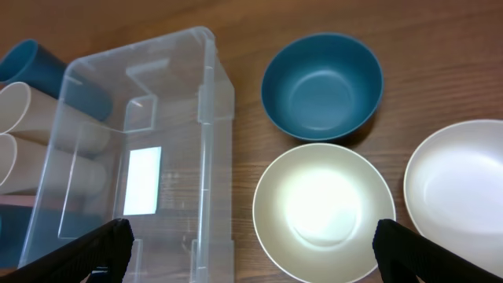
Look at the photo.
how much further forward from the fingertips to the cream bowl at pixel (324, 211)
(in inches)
Roughly 8.5 inches ahead of the tips.

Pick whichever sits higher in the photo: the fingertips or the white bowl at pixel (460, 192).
The white bowl at pixel (460, 192) is higher in the photo.

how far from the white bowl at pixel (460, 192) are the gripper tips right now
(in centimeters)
It measures 35.2 centimeters.

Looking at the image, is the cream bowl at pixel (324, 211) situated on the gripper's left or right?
From what I can see, right.

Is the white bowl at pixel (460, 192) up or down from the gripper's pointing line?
For pointing at the white bowl at pixel (460, 192), the required vertical shift in gripper coordinates is down.

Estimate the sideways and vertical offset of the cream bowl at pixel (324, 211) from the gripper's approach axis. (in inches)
Shift 4.1 inches to the right and 6.7 inches down.

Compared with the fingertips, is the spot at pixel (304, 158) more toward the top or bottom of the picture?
The spot at pixel (304, 158) is closer to the top edge than the fingertips.

